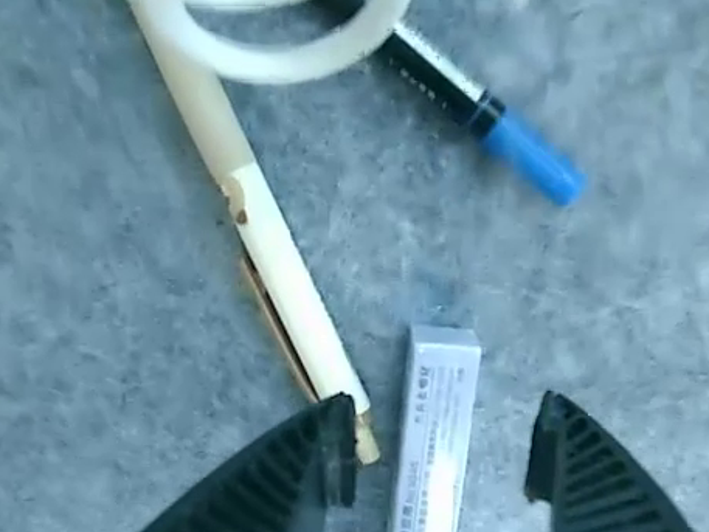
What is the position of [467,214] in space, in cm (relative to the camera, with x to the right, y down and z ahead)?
(2.8, -1.3, 17.1)

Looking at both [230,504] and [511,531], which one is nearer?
[230,504]

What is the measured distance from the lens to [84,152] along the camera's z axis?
17.5 centimetres

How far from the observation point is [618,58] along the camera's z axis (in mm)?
163

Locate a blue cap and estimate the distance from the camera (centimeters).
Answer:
[534, 162], 15.9 centimeters

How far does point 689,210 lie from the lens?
16.7cm

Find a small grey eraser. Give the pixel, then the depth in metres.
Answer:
(435, 453), 0.166 metres

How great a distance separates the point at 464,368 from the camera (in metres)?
0.161

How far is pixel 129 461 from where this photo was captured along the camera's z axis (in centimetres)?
18.6

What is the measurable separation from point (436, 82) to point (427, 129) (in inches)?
0.50

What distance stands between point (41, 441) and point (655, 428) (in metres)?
0.159

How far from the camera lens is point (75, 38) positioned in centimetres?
17.2

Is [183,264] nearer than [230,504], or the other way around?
[230,504]

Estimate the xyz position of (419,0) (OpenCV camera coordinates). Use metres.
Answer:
(0.015, -0.062, 0.165)

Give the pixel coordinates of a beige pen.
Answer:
(253, 239)

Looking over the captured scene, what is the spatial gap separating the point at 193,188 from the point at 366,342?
0.187 ft

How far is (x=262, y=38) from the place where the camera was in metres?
0.169

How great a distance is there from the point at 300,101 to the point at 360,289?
0.157 ft

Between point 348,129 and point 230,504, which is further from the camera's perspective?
point 348,129

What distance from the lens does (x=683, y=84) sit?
0.163 m
